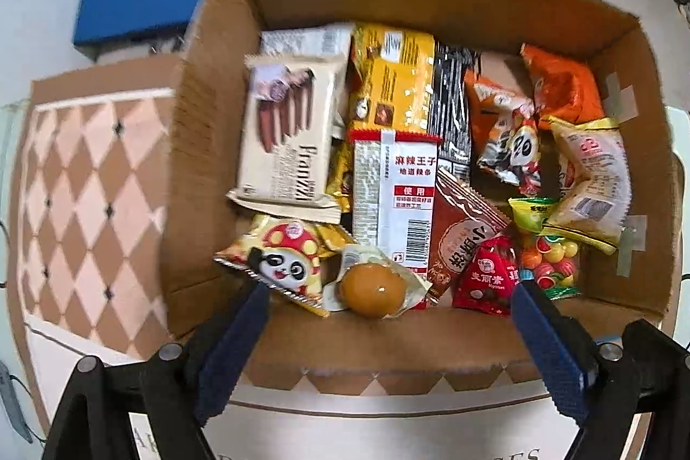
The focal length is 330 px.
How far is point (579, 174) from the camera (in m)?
0.236
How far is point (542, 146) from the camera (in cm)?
27.3
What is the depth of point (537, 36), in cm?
25.9
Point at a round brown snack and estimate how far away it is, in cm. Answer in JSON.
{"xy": [372, 289], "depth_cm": 21.6}
